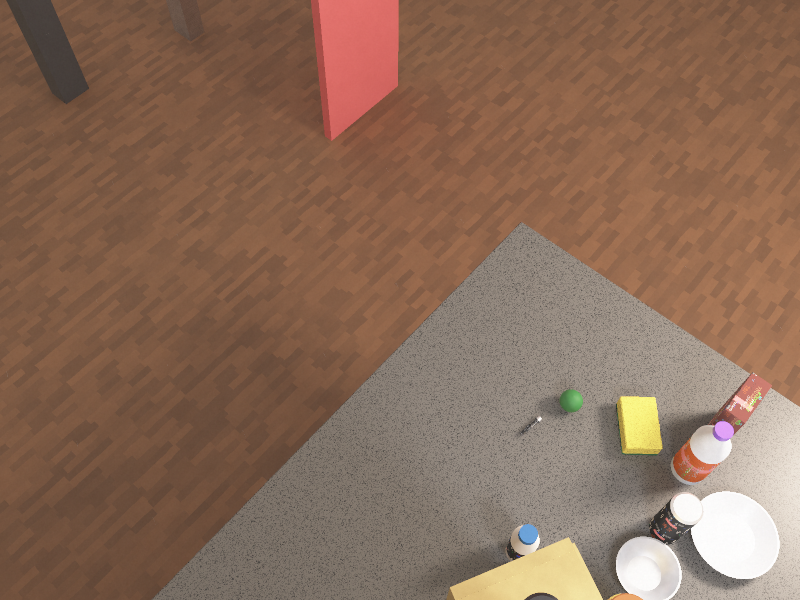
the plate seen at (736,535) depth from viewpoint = 4.6 feet
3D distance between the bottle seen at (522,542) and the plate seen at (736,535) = 1.3 feet
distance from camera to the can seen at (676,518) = 4.2 feet
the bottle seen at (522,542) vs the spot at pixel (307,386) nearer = the bottle seen at (522,542)
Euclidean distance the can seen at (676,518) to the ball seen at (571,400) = 0.9 feet
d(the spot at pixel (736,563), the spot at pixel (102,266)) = 6.2 feet
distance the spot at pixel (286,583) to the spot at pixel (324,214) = 4.6 feet
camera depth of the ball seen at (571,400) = 4.9 feet
